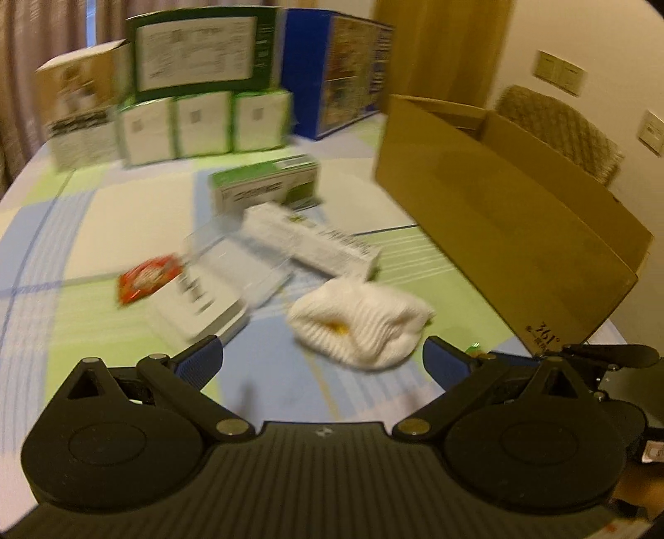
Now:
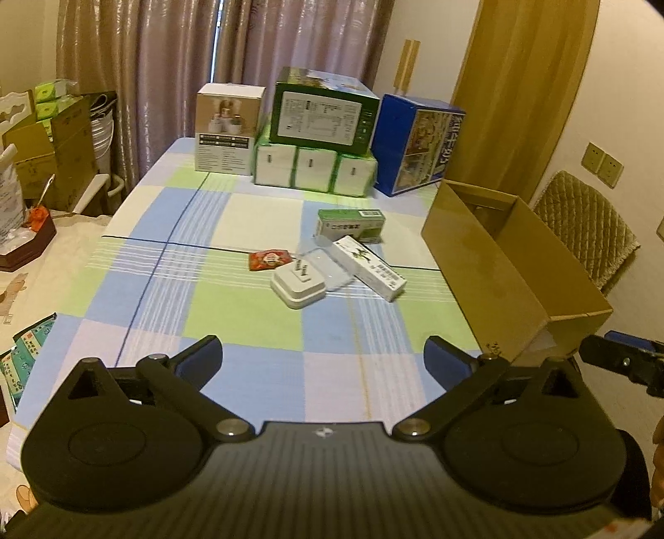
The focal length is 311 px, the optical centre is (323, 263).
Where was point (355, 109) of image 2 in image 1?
[244, 26]
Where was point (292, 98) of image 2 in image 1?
[154, 33]
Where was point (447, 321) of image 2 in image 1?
[457, 301]
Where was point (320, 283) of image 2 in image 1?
[233, 304]
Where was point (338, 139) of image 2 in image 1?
[228, 74]
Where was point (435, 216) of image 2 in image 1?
[390, 149]
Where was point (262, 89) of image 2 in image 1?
[120, 42]
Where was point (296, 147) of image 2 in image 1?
[171, 100]
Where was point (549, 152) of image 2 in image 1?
[492, 67]
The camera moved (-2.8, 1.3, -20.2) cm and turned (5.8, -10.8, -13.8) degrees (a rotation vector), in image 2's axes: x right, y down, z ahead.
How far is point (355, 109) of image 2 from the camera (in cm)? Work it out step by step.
Match in image 1: (244, 26)
Lens distortion: too large to triangulate
Depth by eye ≈ 55.2 cm
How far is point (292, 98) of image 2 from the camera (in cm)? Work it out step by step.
Match in image 1: (154, 33)
Lens distortion: too large to triangulate
Depth by eye ≈ 53.0 cm
